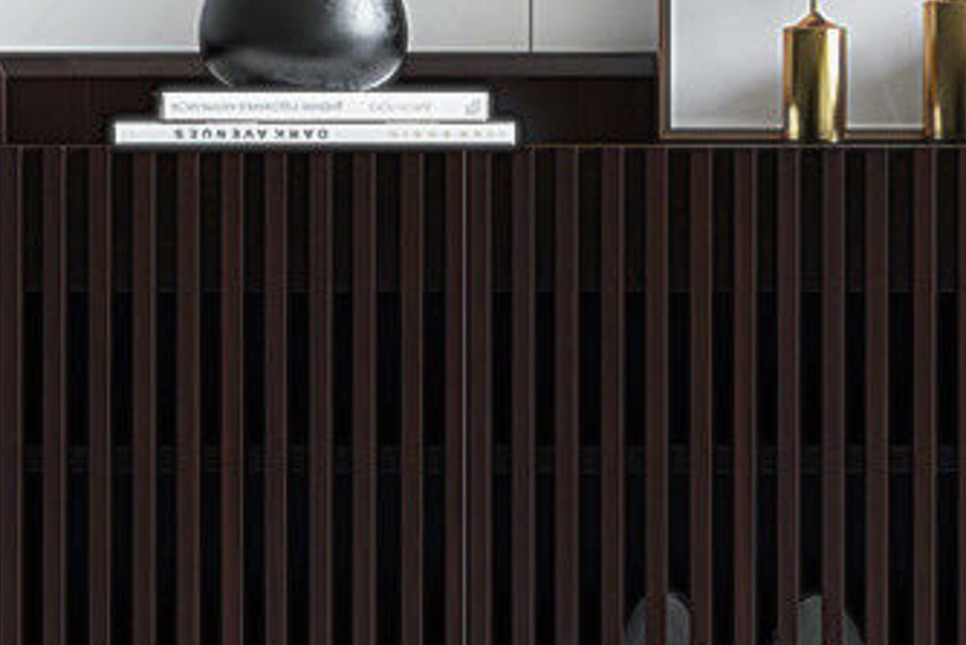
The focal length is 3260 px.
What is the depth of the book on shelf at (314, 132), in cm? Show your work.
Endpoints: (111, 134), (516, 134)
Real span ≈ 30.8 cm
Span in pixels = 516 - 111 = 405 px
Distance = focal length × real span / span in pixels = 3260 × 30.8 / 405 = 247.9 cm
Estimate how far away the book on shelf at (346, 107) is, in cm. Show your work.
Endpoints: (156, 104), (491, 104)
Real span ≈ 25.6 cm
Span in pixels = 491 - 156 = 335 px
Distance = focal length × real span / span in pixels = 3260 × 25.6 / 335 = 249.1 cm
